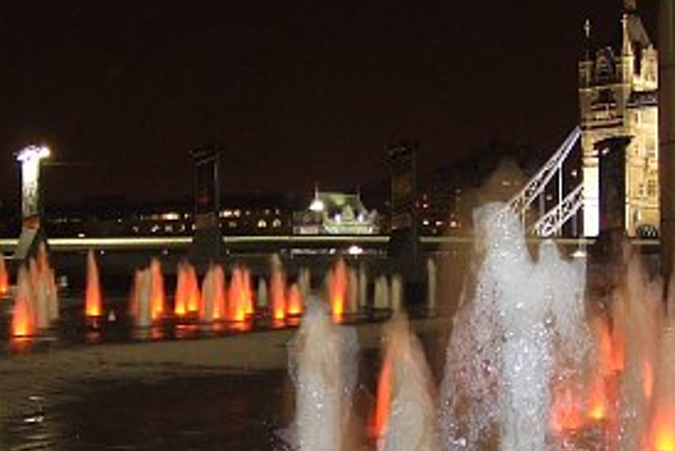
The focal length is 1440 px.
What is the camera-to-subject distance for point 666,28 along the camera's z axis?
1462 centimetres

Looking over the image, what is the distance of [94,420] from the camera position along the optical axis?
10065 mm

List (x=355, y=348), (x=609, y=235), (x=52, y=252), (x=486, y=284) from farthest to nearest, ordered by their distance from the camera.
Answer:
1. (x=52, y=252)
2. (x=609, y=235)
3. (x=355, y=348)
4. (x=486, y=284)

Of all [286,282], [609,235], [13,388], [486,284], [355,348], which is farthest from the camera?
[286,282]

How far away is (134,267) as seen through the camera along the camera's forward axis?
34.1m

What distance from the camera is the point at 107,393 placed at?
462 inches

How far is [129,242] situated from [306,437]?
3615 centimetres

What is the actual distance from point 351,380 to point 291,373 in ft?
1.66

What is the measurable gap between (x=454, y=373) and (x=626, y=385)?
3.39 m

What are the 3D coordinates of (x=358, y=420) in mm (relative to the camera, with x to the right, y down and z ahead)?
(148, 1379, 10179)

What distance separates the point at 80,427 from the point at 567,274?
431 centimetres

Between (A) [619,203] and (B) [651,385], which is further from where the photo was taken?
(A) [619,203]

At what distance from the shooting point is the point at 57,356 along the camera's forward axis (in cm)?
1485

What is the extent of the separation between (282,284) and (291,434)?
17.7 meters

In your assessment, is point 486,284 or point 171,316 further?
point 171,316

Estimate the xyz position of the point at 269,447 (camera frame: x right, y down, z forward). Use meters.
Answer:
(-0.42, 1.37, 8.87)

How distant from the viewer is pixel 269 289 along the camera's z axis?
95.3 ft

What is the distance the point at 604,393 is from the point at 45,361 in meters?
5.97

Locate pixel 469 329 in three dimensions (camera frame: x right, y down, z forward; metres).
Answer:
(1.39, 1.10, 15.28)

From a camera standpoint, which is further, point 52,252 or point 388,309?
point 52,252

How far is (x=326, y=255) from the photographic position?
37236 mm

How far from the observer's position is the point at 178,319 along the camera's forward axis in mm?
22023

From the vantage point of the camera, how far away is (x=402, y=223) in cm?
2825
